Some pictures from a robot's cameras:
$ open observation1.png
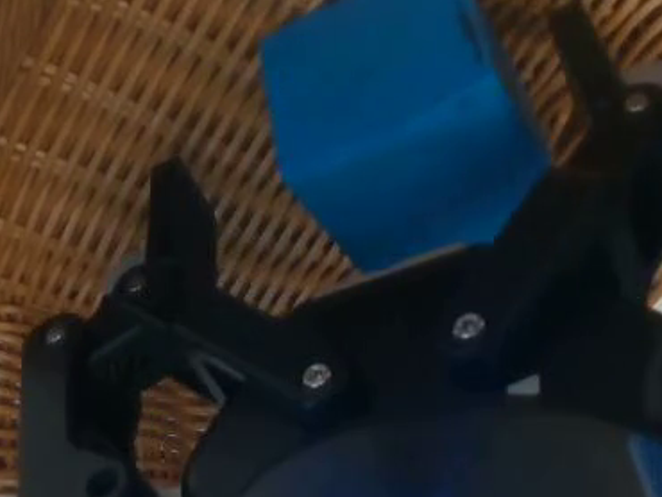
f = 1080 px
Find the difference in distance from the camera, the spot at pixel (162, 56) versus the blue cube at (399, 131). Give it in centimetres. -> 4.7
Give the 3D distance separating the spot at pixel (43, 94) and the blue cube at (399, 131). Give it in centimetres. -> 10.4
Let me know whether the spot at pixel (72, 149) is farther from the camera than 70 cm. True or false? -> false
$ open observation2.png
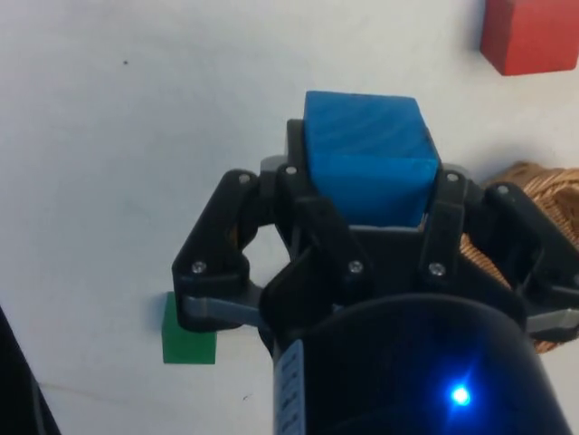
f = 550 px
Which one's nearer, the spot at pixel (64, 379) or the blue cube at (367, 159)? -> blue cube at (367, 159)
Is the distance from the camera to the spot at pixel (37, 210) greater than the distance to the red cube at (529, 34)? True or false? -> true
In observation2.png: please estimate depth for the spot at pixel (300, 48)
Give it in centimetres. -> 40.0
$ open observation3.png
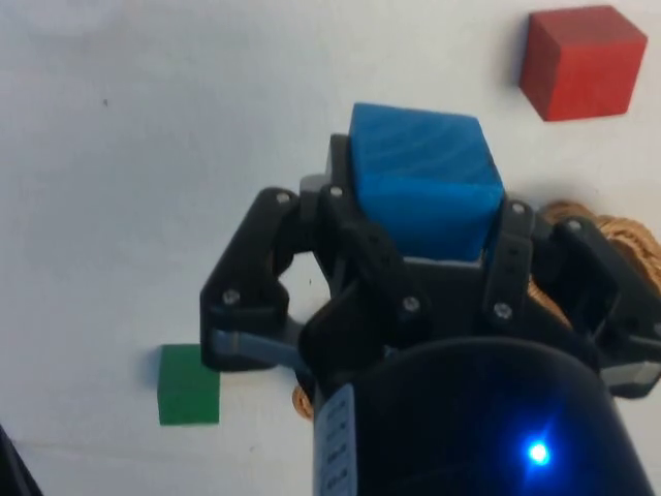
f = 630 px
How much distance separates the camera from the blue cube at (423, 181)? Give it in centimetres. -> 18.2
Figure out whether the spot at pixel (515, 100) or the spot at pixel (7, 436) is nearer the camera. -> spot at pixel (515, 100)
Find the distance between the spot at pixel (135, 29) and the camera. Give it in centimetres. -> 35.7
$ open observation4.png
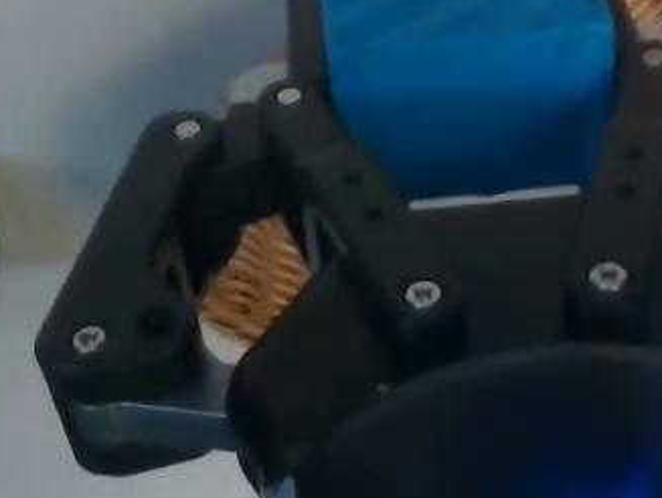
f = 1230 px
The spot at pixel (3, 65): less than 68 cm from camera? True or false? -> true
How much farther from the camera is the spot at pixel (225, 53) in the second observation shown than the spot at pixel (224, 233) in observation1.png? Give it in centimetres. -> 8.8
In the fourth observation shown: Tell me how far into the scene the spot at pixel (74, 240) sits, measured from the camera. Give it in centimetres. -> 50.0
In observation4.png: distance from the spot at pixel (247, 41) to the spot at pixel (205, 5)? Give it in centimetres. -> 2.1
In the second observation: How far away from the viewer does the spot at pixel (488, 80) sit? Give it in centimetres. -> 42.0
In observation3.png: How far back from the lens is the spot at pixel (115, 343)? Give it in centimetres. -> 53.3
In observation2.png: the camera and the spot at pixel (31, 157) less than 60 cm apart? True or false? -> true
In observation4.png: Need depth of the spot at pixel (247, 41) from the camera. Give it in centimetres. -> 43.8
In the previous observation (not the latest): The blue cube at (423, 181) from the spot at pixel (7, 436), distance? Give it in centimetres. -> 57.6
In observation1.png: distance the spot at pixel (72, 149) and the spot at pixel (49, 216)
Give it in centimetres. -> 2.5
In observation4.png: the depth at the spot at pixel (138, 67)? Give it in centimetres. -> 44.3
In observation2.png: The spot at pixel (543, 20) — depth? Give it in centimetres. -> 34.5
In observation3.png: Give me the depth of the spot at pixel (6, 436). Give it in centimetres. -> 60.7
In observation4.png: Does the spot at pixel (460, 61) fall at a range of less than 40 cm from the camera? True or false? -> true
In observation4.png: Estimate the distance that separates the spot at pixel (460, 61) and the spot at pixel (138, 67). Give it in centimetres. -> 27.6
